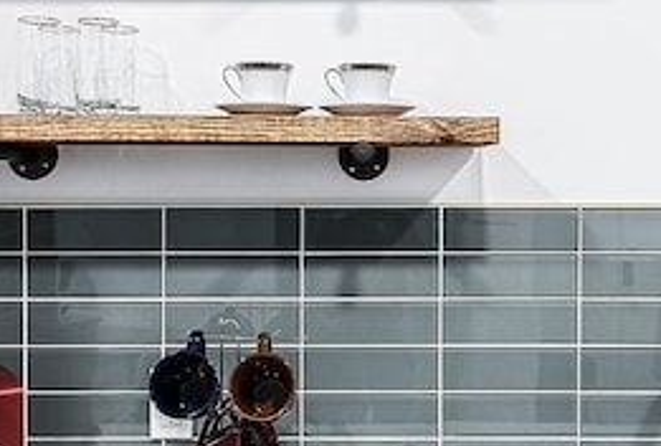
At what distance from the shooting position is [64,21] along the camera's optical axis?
1.67 meters

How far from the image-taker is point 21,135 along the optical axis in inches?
57.2

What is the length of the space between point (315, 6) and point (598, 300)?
23.2 inches

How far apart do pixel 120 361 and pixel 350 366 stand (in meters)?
0.33

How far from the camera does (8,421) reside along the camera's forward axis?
148cm

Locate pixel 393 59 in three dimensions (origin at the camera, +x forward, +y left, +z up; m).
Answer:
(1.64, -0.09, 0.24)

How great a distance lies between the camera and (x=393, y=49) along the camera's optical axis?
5.36 feet

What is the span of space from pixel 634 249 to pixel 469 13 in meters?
0.41

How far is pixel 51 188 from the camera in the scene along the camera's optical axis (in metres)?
1.69

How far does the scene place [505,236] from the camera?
163cm

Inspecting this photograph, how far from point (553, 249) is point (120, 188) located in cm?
63

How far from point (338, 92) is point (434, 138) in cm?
20

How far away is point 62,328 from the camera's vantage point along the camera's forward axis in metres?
1.69

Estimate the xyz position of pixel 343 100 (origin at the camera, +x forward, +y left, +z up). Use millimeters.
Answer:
(1485, -17, 160)

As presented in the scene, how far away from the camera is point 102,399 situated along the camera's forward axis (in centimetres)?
170

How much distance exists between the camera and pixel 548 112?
1622 millimetres

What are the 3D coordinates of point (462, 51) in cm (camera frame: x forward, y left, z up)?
(163, -19, 25)

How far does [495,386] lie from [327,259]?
0.99ft
